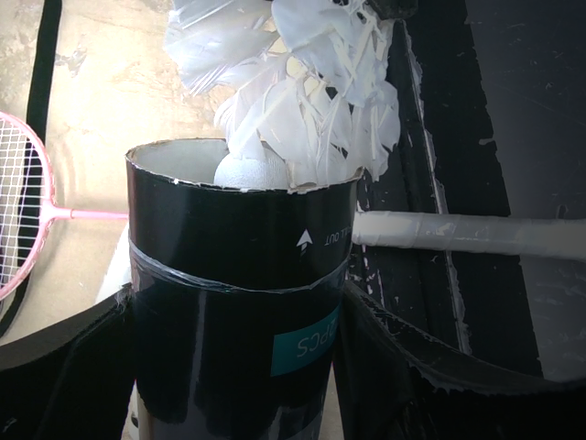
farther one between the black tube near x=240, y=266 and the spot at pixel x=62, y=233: The spot at pixel x=62, y=233
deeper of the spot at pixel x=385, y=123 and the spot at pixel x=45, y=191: The spot at pixel x=45, y=191
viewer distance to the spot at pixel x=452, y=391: 0.065 m
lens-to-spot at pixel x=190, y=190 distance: 0.086 m
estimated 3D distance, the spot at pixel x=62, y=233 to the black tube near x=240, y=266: 0.339 m
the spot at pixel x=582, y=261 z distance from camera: 0.275 m
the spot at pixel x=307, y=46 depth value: 0.103 m
